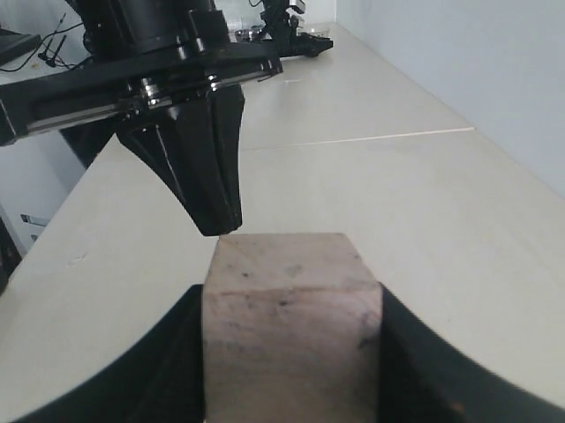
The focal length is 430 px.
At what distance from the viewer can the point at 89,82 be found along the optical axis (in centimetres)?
18.5

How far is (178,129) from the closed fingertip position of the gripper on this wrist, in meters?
0.13

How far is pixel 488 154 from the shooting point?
0.71 metres

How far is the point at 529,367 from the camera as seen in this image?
0.36 metres

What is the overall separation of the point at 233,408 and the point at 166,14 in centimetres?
18.0

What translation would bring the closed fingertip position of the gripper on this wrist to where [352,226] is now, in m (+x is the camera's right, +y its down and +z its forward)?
(0.090, 0.008, 0.436)

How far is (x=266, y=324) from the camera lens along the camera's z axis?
9.2 centimetres

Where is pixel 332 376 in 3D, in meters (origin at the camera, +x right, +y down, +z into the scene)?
(0.009, 0.030, 0.073)

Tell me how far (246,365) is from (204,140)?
0.16 meters

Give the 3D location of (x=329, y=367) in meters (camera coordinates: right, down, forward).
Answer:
(0.009, 0.030, 0.076)

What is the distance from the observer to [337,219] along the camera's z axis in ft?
1.88

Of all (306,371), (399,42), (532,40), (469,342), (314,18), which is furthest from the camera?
(314,18)

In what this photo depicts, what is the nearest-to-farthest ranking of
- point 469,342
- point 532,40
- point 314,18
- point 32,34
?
point 469,342 < point 532,40 < point 32,34 < point 314,18

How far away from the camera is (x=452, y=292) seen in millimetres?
442

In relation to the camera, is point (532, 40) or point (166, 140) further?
point (532, 40)

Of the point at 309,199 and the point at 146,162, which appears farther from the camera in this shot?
the point at 309,199

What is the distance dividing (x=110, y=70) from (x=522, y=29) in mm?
623

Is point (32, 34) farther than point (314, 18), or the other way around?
point (314, 18)

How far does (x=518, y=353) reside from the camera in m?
0.37

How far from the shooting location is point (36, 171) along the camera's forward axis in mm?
1192

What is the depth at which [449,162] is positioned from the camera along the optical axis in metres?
0.69

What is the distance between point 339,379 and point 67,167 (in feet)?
4.35

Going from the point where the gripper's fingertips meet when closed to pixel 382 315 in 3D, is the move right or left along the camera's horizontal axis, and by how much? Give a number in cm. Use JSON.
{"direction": "right", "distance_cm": 2.0}

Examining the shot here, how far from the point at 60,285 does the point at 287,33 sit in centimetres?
120.0

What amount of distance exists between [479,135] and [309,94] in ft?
1.39

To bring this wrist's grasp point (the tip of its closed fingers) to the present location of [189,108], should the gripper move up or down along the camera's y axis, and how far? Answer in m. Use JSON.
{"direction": "up", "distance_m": 0.076}

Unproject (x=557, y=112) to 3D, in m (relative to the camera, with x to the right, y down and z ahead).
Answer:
(0.359, -0.107, 0.570)
